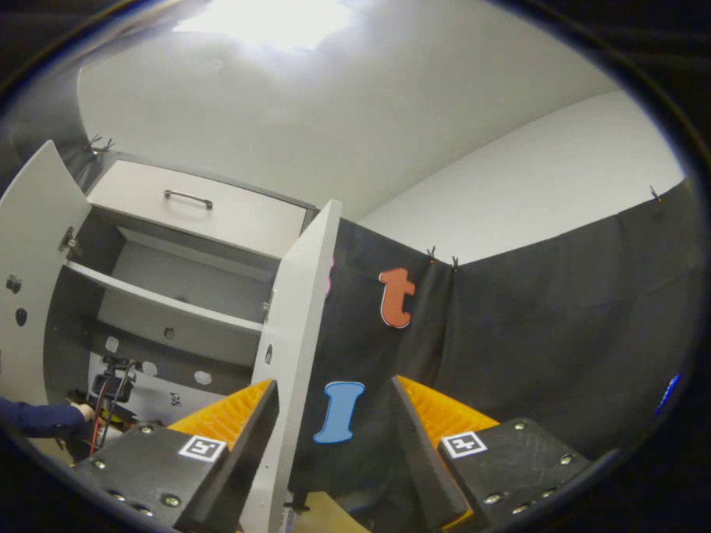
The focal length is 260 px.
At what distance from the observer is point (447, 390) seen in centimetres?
85.7

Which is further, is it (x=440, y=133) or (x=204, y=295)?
(x=440, y=133)

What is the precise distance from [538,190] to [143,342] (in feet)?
6.147

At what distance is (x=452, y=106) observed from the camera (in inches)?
54.48

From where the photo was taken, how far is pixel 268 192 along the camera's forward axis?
52.2 centimetres

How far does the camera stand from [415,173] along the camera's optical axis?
2.122 m

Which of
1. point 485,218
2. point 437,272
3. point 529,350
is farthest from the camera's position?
point 485,218

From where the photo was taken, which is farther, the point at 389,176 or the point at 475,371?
the point at 389,176

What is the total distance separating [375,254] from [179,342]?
795mm

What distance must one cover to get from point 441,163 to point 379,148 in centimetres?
55.9

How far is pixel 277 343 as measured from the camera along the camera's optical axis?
11.09 inches

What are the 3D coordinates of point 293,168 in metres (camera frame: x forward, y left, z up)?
(2.168, 0.563, 1.056)

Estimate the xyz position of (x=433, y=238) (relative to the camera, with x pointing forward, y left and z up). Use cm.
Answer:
(162.6, -52.7, 21.5)

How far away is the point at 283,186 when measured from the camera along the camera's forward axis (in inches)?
94.56

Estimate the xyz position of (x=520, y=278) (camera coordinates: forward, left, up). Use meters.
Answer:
(0.900, -0.698, -0.048)

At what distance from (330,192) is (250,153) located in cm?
92.8

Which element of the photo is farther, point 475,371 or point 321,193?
point 321,193

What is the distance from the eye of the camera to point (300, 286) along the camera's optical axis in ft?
0.895

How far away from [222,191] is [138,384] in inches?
24.83

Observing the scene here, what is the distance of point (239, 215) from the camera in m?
0.464

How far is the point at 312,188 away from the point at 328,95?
115.7 centimetres

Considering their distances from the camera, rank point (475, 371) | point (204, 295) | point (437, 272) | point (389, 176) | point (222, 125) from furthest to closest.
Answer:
point (389, 176), point (222, 125), point (437, 272), point (475, 371), point (204, 295)

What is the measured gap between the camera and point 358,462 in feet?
2.283
